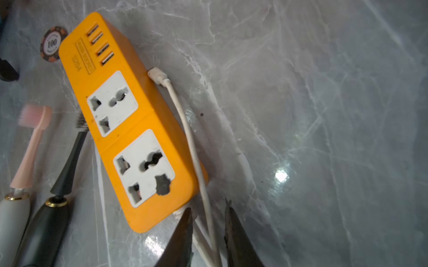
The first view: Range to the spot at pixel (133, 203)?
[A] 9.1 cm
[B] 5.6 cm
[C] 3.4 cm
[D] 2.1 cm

A

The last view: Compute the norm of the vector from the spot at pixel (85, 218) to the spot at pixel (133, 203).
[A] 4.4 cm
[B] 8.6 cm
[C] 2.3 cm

B

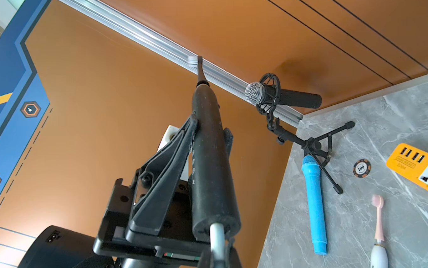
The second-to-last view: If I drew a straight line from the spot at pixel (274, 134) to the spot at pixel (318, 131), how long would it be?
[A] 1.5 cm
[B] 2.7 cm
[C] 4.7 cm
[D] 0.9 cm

B

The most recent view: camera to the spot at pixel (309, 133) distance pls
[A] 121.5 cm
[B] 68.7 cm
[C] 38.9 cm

B

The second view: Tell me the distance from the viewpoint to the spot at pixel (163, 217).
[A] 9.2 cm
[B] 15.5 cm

B

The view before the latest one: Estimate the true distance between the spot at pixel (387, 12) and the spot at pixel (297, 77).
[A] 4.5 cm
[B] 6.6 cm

B

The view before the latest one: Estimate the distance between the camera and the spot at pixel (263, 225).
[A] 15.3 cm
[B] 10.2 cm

B

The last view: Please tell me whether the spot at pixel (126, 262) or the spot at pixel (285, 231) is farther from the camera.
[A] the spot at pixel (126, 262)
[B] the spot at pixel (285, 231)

B

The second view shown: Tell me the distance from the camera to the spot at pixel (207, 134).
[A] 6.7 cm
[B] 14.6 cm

B

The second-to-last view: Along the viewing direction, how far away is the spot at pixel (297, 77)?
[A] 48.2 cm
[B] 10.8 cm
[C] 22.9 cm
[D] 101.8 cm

B

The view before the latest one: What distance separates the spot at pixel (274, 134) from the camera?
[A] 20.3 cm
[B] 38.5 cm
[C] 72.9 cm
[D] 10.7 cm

D

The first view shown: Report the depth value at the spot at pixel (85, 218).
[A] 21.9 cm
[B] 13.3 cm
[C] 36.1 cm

B

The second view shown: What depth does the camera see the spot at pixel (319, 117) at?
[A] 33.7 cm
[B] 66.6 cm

B

